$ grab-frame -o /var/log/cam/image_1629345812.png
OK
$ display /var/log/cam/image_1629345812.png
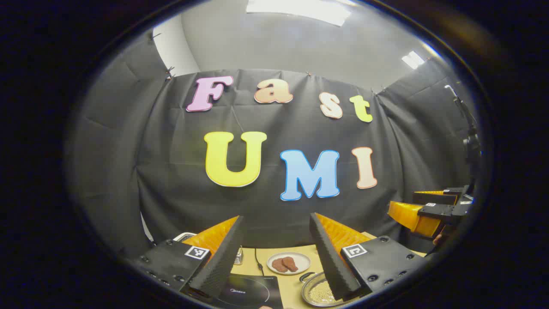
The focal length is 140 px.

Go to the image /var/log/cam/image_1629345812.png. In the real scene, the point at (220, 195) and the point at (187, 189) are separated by 19 centimeters, point to point.
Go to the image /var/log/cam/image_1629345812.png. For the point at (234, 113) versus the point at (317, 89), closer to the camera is the point at (234, 113).
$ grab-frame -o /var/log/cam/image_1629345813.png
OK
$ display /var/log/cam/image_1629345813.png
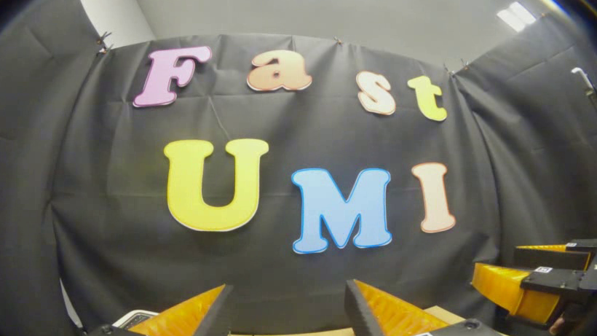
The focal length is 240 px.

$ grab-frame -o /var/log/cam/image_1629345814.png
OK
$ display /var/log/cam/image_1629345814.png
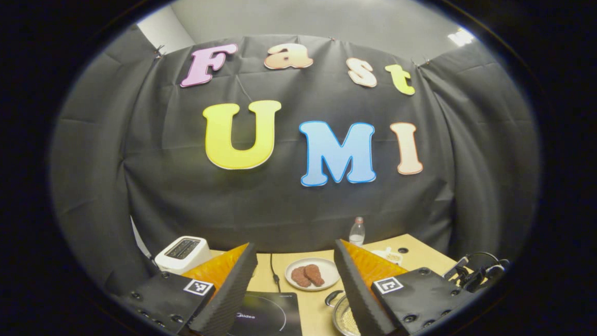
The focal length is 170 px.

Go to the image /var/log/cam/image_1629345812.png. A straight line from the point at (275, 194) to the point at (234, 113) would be 56 centimeters long.
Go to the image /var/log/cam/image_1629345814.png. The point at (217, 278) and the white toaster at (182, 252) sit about 45 centimeters from each other.
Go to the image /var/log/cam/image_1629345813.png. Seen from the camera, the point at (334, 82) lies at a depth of 89 centimeters.
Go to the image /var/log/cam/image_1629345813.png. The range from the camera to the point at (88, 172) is 55 centimeters.
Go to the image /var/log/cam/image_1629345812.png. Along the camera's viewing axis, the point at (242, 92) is 81 centimeters out.
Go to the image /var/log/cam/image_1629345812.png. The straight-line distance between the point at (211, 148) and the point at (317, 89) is 86 centimeters.
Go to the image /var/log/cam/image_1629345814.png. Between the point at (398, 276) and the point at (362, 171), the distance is 64 centimeters.
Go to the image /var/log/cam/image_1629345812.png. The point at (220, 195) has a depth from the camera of 61 centimeters.
